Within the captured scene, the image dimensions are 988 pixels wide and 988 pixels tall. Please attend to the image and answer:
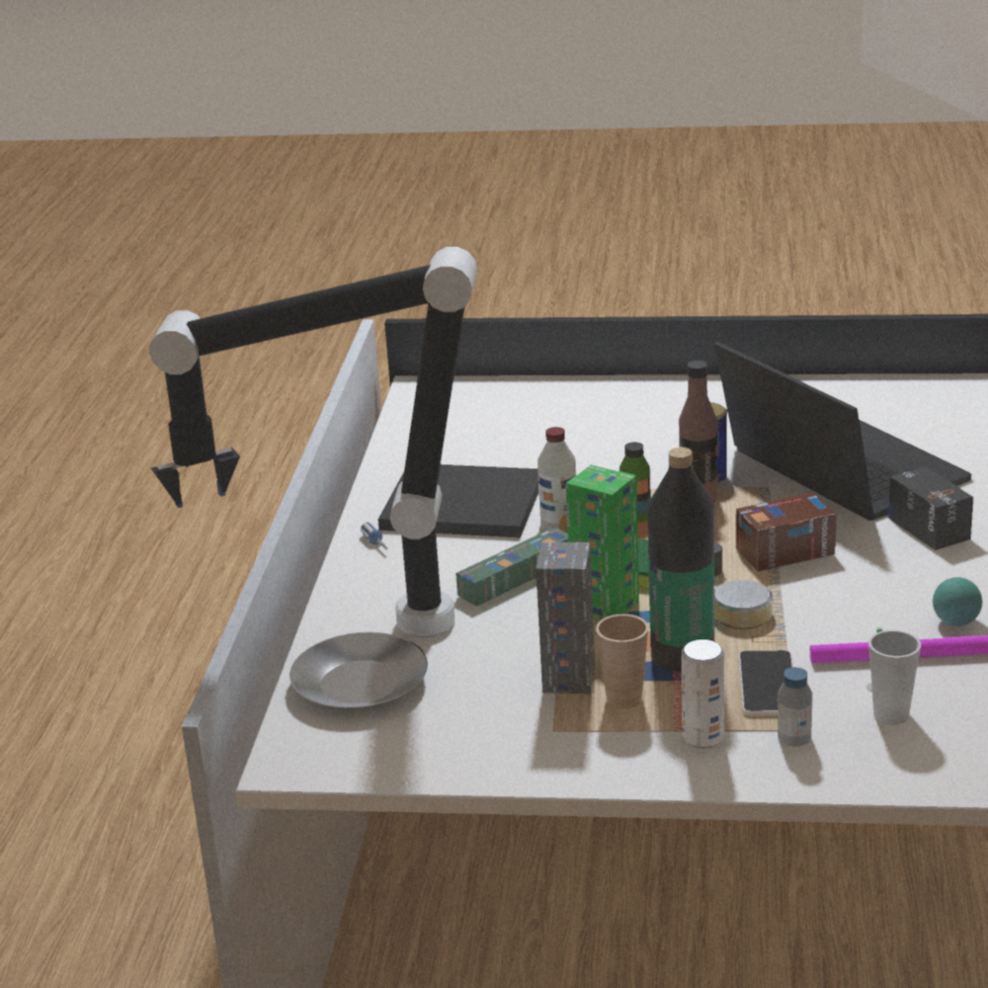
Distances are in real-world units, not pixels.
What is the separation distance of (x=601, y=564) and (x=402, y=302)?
479 mm

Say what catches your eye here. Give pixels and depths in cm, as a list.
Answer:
- phone (762, 680): 258.4 cm

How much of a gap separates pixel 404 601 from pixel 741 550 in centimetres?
51.9

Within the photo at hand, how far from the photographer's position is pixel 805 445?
3.02 meters

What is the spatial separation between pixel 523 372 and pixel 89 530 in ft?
4.81

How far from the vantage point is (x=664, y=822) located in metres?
3.44

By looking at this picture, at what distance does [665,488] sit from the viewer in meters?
2.53

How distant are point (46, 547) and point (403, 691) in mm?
2104

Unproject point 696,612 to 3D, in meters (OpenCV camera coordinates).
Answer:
(0.270, 0.158, 2.587)

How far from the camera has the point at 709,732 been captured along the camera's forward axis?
2.45m

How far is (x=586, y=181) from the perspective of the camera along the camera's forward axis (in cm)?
659.7

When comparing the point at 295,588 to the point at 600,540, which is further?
the point at 295,588

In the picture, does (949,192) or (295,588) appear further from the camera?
(949,192)

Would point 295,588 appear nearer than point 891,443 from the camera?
Yes

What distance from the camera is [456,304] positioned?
2.51 meters

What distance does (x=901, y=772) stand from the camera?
2.40 meters

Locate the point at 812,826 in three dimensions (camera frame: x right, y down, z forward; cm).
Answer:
(56.1, 58.6, 341.2)

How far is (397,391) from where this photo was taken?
137.73 inches
